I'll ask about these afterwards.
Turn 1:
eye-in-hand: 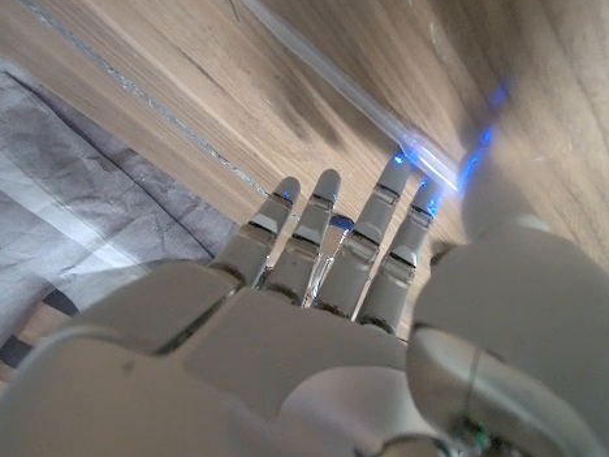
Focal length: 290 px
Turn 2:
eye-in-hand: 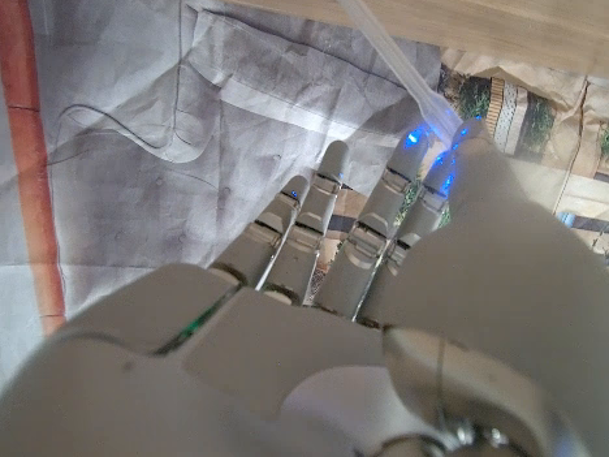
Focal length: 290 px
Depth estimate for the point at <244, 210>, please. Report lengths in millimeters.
556
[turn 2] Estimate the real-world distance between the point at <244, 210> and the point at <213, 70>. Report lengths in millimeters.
211
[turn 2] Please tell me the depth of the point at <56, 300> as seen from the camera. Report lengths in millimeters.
566
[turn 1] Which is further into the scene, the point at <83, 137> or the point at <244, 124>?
point at <83, 137>
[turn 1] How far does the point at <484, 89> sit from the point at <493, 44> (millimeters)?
16
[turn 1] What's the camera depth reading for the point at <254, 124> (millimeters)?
227
